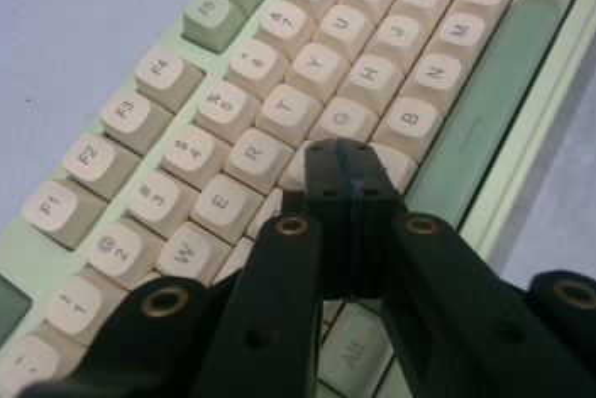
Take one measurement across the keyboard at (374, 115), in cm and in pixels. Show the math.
Physical span ≈ 20.2 cm
Edge pixels: (11, 221), (582, 55)
Span in pixels = √((582 - 11)² + (221 - 55)²) = 595 px
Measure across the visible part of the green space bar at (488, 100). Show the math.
Physical span ≈ 1.7 cm
Edge pixels: (464, 88), (514, 114)
Span in pixels = √((514 - 464)² + (114 - 88)²) = 56 px
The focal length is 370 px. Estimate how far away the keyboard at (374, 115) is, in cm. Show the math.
Depth = focal length × physical span / span in pixels = 370 × 20.2 / 595 = 12.6 cm
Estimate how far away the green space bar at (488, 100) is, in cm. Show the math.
Depth = focal length × physical span / span in pixels = 370 × 1.7 / 56 = 11.2 cm
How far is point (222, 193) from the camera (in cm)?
11.4
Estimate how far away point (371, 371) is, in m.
0.09
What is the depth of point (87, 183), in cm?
11.6
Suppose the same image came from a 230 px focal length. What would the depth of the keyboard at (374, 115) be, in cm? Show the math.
Depth = focal length × physical span / span in pixels = 230 × 20.2 / 595 = 7.8 cm
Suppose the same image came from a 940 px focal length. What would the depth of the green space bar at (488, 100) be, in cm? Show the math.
Depth = focal length × physical span / span in pixels = 940 × 1.7 / 56 = 28.5 cm
